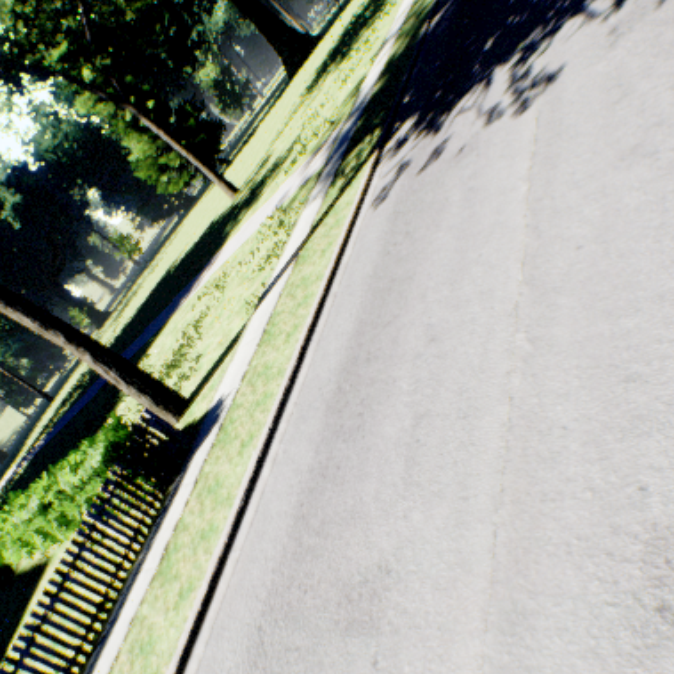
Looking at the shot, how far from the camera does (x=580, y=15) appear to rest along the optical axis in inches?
410

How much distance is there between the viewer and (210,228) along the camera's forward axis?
3869 centimetres

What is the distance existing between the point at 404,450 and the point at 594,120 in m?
4.72

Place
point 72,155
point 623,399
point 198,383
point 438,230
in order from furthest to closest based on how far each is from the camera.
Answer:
point 72,155, point 198,383, point 438,230, point 623,399

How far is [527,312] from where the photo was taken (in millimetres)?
6151

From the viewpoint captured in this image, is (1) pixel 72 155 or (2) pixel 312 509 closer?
(2) pixel 312 509

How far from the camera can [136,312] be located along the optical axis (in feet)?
154

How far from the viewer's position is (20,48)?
1265 inches

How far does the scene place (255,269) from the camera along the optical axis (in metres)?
18.4

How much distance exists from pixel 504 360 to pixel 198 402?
31.0 ft

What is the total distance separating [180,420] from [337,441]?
25.6ft

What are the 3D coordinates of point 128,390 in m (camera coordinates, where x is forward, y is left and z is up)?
(13.62, 5.23, -1.34)

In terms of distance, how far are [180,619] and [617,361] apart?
607 centimetres

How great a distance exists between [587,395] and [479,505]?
123 cm

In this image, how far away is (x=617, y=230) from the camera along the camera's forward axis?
5.94m

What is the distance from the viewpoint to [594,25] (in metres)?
9.67

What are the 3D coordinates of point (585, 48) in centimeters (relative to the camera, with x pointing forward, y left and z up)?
(937, -350, 408)

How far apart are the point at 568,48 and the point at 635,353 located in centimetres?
692

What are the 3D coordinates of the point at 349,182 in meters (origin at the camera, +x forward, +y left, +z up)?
(15.25, -0.21, 3.85)

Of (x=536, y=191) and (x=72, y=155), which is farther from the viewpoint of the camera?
(x=72, y=155)

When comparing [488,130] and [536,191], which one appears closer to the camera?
[536,191]

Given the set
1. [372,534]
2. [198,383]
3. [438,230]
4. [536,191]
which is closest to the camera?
[372,534]

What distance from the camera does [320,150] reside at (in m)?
22.4
